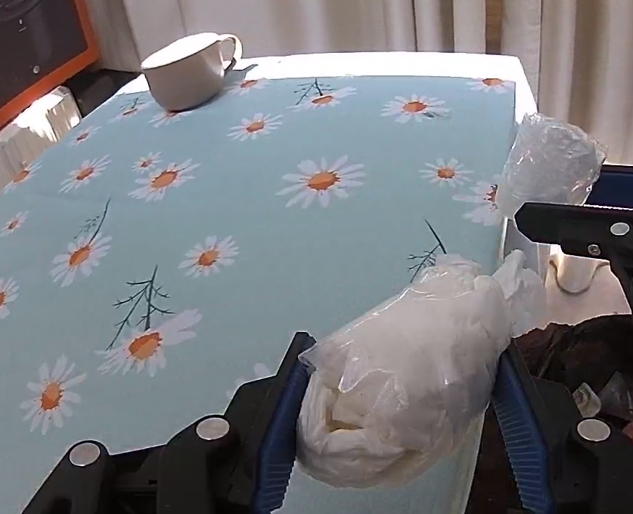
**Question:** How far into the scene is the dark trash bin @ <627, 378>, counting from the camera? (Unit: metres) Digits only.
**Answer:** 0.502

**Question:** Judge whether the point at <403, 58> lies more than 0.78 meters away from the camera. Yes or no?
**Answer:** No.

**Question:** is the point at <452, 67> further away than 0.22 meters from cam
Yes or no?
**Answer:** Yes.

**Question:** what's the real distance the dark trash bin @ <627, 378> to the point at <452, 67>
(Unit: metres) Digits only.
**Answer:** 0.486

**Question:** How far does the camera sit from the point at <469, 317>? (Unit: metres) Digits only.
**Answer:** 0.101

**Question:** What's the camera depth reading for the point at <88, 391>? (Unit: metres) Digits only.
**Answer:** 0.234

